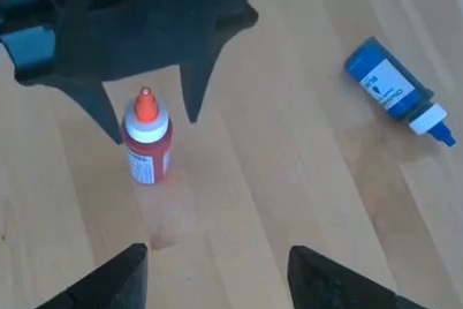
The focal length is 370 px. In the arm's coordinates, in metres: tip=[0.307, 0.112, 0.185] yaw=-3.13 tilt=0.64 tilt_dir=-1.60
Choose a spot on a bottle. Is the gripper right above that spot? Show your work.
Bottle: pixel (147, 147)
Spot straight below the gripper: (188, 297)
Error right in the image ≈ -0.030 m
Error up in the image ≈ 0.093 m
Image right, in the arm's axes = (cos(yaw), sin(yaw)) = (cos(-3.13), sin(-3.13)) = (-1.000, -0.012)
Image up, in the arm's axes = (-sin(yaw), cos(yaw)) = (0.012, -1.000)
Move = error right · image right + error up · image up = -0.030 · (-1.000, -0.012) + 0.093 · (0.012, -1.000) = (0.031, -0.093) m
New position = tip + move = (0.307, 0.112) + (0.031, -0.093) = (0.338, 0.019) m
Distance to move = √(0.031² + (-0.093)²) = 0.098 m
Lined up (within 0.02 m)? 0.098 ≥ 0.02, so no
